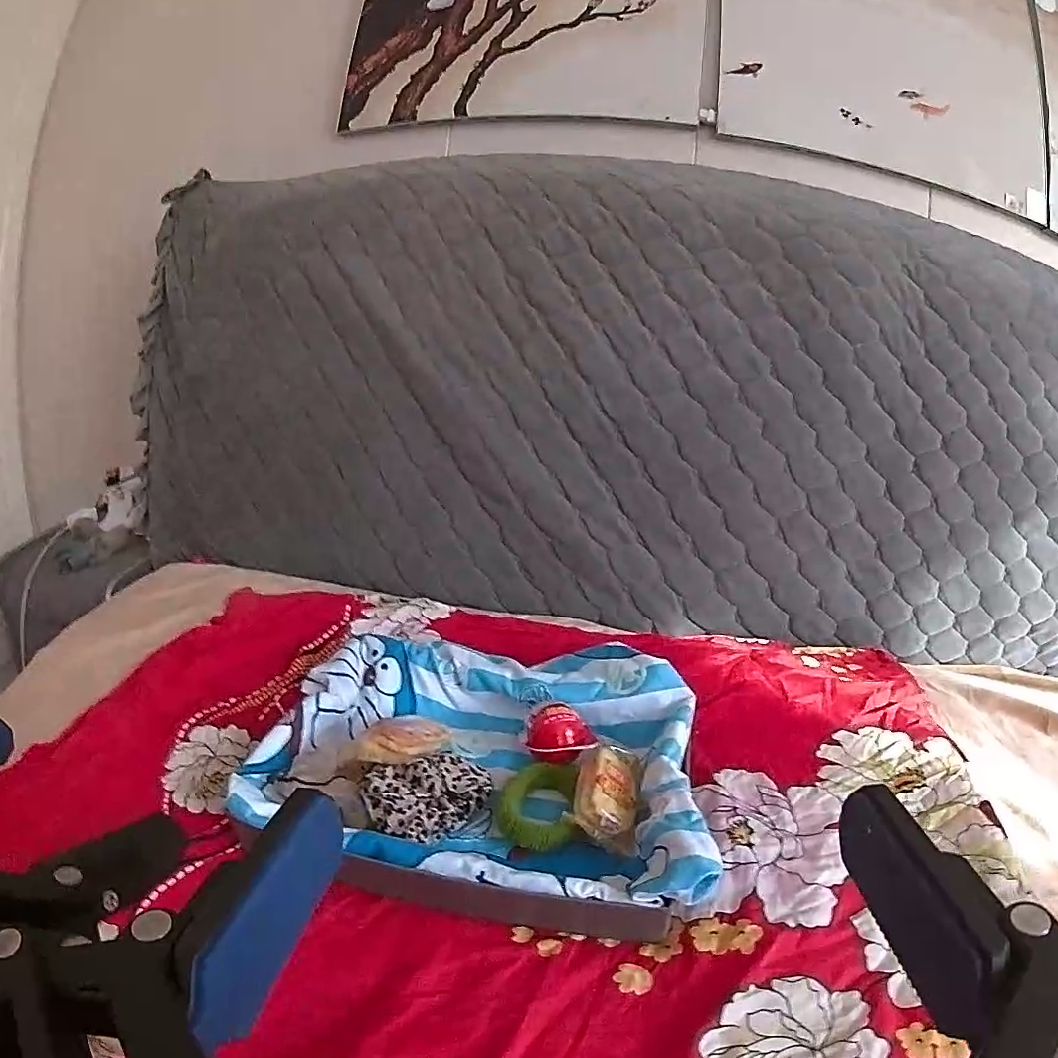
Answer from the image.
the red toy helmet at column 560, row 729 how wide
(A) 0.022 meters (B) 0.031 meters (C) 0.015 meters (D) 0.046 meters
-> (D)
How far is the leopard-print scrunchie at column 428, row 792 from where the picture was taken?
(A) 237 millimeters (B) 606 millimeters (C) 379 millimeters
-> (C)
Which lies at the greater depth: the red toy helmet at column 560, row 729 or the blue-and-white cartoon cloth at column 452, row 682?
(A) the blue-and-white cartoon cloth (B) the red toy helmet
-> (A)
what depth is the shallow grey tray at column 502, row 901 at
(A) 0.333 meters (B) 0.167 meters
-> (A)
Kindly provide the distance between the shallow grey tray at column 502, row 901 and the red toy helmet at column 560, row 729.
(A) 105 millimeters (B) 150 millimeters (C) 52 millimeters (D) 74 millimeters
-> (B)
